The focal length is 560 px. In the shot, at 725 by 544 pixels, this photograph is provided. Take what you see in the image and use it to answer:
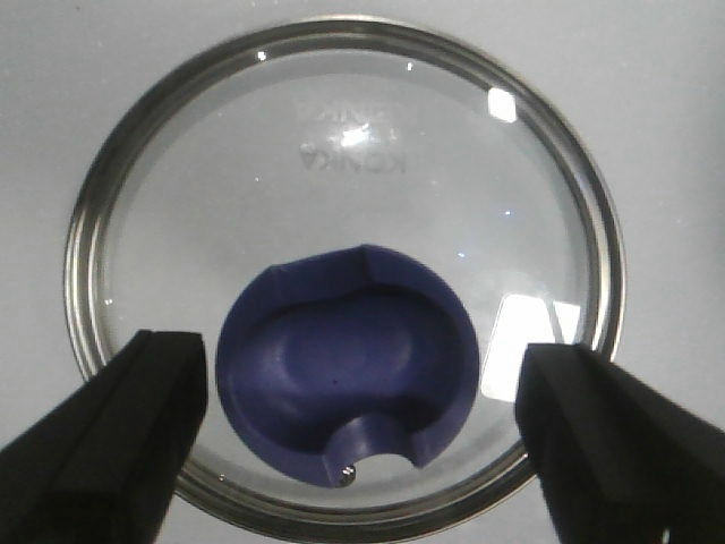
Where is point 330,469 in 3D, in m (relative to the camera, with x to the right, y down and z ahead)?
(-0.008, 0.052, 0.133)

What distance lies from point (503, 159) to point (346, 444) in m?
0.099

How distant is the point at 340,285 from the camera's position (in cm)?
12.9

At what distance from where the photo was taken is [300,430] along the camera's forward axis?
13.4 cm

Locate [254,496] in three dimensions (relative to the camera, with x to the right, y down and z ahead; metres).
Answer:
(-0.038, 0.086, 0.195)

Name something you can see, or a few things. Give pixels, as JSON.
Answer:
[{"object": "round clear glass lid", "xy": [340, 278]}]

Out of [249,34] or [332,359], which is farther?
[249,34]

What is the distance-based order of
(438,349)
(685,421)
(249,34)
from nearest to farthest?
1. (685,421)
2. (438,349)
3. (249,34)

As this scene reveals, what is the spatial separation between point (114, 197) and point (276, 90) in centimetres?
6.1

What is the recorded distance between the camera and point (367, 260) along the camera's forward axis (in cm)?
12.3

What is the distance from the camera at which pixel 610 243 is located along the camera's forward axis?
181 millimetres

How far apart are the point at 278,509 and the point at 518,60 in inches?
6.62

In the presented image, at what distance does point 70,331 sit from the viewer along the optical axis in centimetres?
17.8

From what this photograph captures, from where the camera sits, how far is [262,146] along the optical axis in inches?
6.86

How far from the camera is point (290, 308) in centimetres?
13.0

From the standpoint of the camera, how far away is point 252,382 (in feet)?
0.429

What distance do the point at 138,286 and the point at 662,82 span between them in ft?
0.581

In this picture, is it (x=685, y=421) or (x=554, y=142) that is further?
(x=554, y=142)
